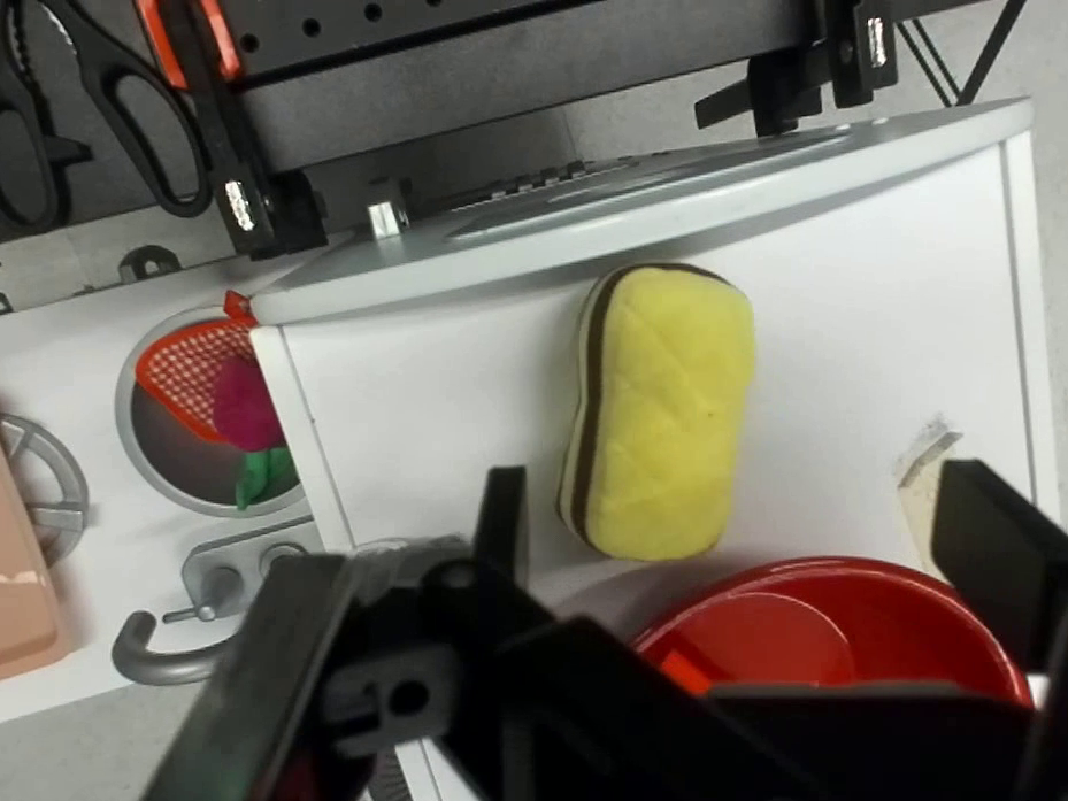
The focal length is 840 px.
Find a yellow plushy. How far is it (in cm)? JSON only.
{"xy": [667, 317], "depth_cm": 23.1}
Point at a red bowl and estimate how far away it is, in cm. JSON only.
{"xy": [826, 622], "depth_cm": 30.3}
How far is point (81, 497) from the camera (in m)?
0.641
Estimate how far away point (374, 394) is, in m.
0.268
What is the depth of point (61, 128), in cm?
35.1
